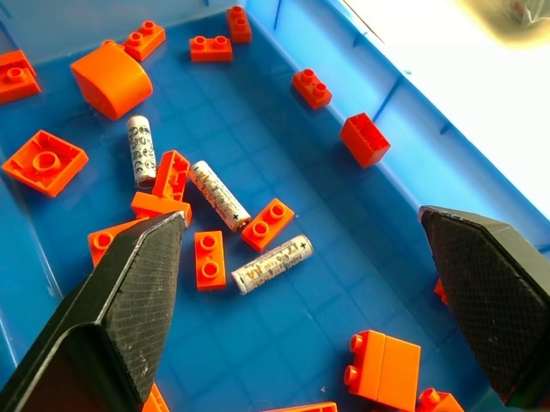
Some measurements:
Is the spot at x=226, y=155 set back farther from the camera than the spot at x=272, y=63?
Nope.
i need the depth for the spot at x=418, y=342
180mm.
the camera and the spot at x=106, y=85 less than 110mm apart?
Nope.
